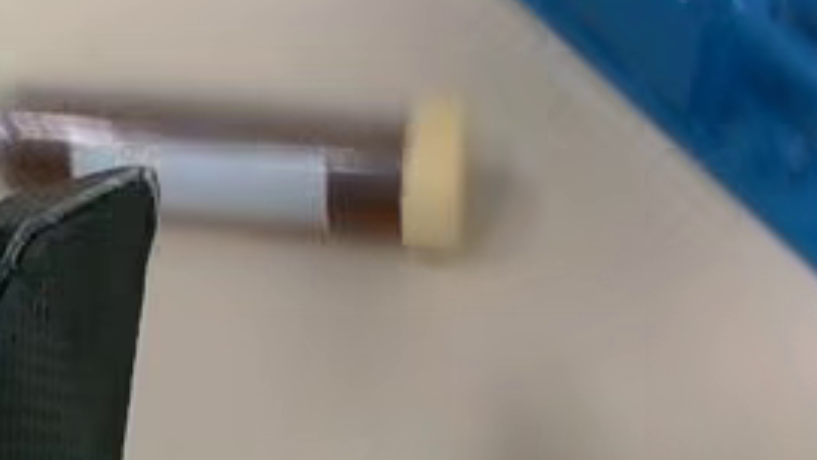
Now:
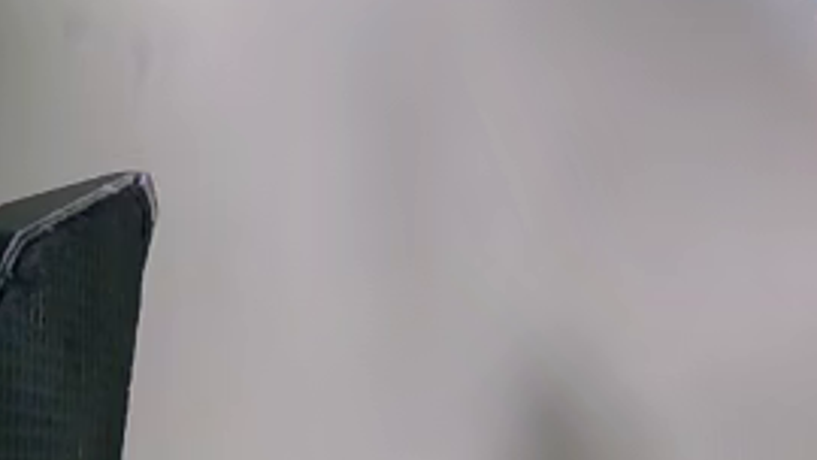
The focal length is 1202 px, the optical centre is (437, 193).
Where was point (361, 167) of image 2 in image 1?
[178, 309]
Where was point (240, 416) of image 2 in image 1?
out of view
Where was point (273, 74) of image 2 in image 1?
hidden
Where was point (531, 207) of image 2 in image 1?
[352, 344]
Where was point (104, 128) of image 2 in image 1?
out of view
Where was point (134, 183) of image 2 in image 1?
on the gripper
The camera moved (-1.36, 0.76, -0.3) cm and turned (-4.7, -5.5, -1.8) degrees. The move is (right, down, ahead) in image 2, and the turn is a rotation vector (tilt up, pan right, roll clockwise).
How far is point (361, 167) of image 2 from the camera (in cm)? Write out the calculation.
Same point in image 1: (178, 309)
Lens distortion: small
Without the rotation = (178, 309) rotated by (4.7, 5.5, 1.8) degrees = (296, 203)
Shift in x = 296 - 361 = -65 px
Pixels from centre = 296 - 437 = -141 px
Depth = (focal length * move right - pixels from centre * move ahead) / shift = (1202 * (-1.36) - (-141) * (-0.3)) / (-65) = (-1634.72 - 42.3) / (-65) = -1677.02 / (-65) = 25.8 cm
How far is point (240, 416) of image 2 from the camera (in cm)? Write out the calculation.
Same point in image 1: out of view, so can't triangulate
Depth: about 21.0 cm
